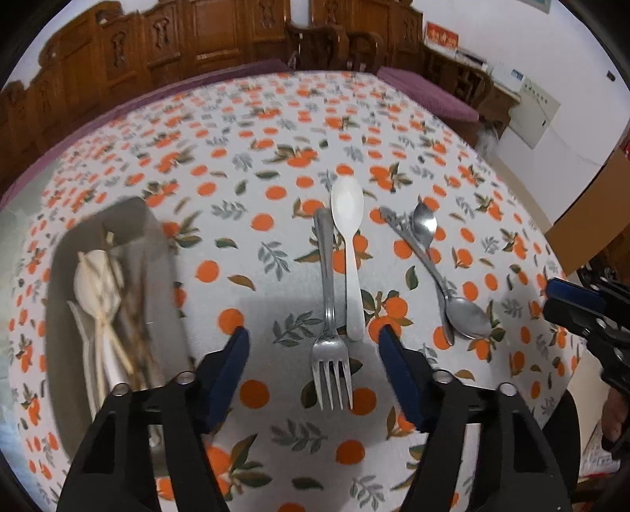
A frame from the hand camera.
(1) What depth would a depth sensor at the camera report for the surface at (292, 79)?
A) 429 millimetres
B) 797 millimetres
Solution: A) 429 millimetres
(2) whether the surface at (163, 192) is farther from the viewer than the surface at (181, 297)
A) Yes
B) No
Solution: A) Yes
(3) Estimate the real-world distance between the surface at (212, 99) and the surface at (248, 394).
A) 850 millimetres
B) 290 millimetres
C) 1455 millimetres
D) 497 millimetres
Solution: D) 497 millimetres
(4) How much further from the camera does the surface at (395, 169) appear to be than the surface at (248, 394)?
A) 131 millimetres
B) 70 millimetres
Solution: A) 131 millimetres
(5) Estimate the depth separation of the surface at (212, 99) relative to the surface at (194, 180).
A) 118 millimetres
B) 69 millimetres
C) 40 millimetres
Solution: A) 118 millimetres
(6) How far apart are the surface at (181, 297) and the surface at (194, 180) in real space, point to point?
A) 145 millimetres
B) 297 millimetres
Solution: A) 145 millimetres
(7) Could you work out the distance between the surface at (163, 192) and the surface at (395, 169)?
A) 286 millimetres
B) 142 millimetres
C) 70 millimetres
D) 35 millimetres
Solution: A) 286 millimetres
